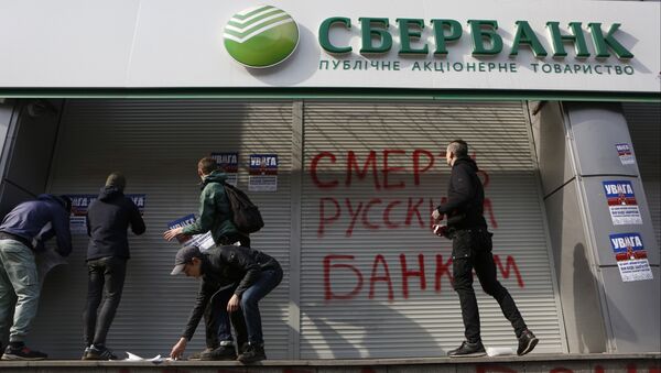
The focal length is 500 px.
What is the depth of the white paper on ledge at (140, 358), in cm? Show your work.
Opposite edges: (125, 356), (164, 359)
Physical size ≈ 33.3 cm
Size in pixels = √((164 - 125)² + (359 - 356)²) = 39 px
Depth = focal length × physical size / size in pixels = 500 × 33.3 / 39 = 426.9 cm
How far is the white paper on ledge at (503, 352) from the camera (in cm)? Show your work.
Opposite edges: (486, 351), (516, 351)
Physical size ≈ 27.3 cm
Size in pixels = 516 - 486 = 30 px
Depth = focal length × physical size / size in pixels = 500 × 27.3 / 30 = 455.0 cm
